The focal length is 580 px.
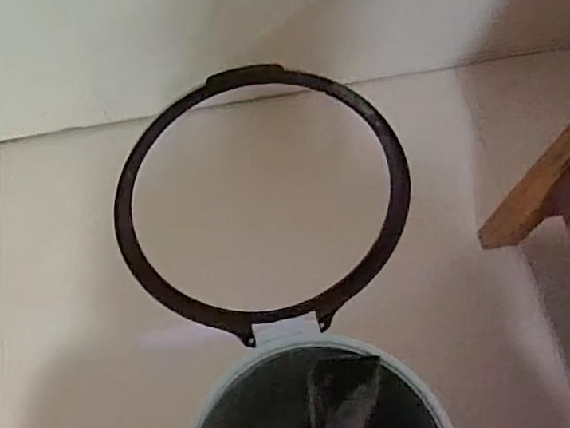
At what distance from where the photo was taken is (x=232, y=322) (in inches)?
22.54

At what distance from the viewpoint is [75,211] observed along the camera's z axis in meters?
0.865

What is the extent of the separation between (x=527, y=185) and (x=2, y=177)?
782mm

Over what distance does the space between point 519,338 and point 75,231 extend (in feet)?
2.165

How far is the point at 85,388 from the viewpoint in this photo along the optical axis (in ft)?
2.682

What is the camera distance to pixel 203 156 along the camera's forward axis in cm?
96.4

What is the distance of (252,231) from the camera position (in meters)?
0.978

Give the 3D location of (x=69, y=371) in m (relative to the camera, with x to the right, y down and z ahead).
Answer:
(-0.304, 0.223, 0.812)

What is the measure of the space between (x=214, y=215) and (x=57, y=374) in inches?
13.60

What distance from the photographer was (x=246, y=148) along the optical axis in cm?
96.1

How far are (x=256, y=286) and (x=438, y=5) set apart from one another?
1.710 feet

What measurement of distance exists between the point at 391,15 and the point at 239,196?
37.2 cm

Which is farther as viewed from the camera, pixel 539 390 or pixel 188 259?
pixel 188 259

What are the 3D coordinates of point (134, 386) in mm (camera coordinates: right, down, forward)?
(-219, 249, 837)

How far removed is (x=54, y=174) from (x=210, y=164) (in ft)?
0.806

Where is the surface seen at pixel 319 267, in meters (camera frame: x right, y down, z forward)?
(0.056, 0.087, 0.955)

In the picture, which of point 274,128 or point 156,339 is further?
point 274,128

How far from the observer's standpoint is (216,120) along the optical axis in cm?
95.0

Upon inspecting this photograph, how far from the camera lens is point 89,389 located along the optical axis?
0.819 m

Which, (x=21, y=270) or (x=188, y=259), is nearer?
(x=21, y=270)

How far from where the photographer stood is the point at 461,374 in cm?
84.8
